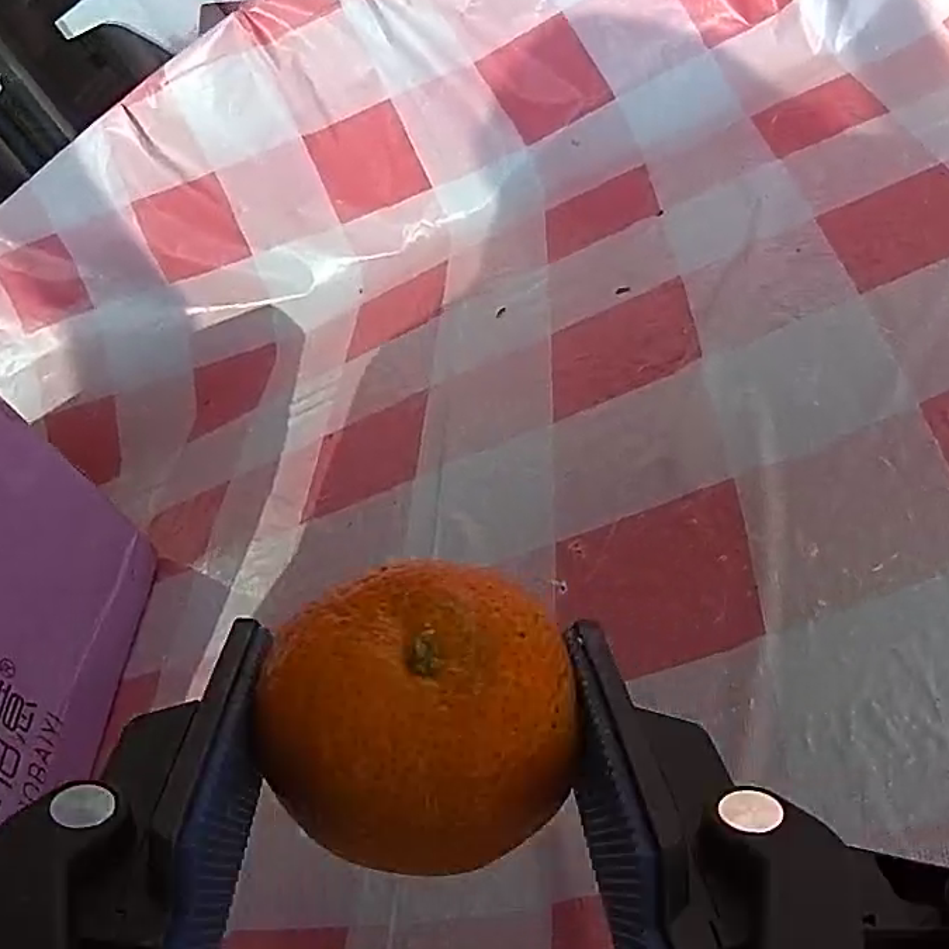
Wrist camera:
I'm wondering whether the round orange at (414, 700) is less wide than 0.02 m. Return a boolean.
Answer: False
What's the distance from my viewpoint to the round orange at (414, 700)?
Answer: 94 mm
